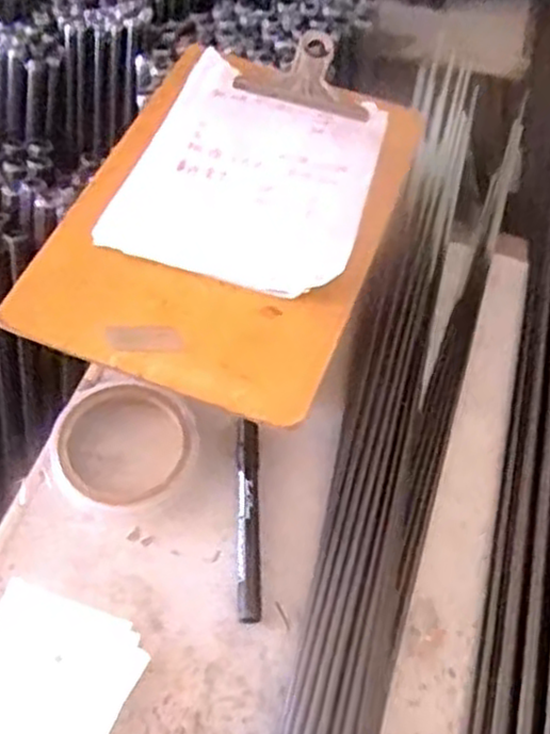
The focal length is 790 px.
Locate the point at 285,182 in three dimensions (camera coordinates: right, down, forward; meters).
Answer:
(0.006, -0.122, 0.528)

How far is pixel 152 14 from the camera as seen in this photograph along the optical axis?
2.499ft

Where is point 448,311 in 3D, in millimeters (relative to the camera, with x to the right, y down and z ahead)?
(134, -43, 615)

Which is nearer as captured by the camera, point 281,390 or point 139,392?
point 281,390

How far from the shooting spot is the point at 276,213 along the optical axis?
1.691 feet

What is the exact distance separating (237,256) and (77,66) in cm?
39.0

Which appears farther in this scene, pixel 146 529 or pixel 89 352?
pixel 146 529

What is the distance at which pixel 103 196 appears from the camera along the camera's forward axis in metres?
0.513

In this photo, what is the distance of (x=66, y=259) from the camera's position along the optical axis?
48.6cm

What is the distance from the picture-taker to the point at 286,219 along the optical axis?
511 millimetres

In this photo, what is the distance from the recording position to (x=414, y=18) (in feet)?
2.752

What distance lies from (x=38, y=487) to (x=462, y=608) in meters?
0.284

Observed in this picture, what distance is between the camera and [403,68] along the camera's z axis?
2.711 ft

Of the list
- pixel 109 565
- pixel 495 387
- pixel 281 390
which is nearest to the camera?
pixel 281 390

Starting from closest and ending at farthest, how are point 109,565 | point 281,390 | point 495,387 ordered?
point 281,390 < point 109,565 < point 495,387

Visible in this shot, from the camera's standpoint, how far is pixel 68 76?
30.29 inches

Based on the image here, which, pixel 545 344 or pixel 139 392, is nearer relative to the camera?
pixel 139 392

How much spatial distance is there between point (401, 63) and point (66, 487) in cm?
56.6

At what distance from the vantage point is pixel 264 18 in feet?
2.546

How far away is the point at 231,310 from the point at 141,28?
0.407m

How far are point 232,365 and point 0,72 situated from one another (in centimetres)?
49.7

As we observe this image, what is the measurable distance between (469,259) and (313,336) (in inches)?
9.17

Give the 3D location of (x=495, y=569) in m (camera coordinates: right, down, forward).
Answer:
(0.142, 0.131, 0.511)
